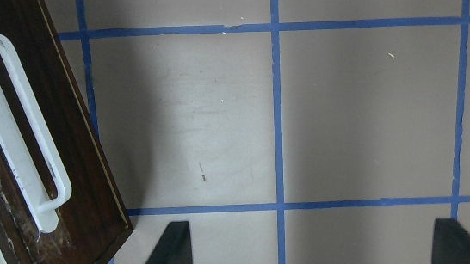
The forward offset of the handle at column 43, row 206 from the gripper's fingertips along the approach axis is 0.182 m.
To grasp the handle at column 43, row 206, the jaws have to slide left.
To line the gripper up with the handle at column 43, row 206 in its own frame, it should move 0.228 m to the left and 0.068 m down.
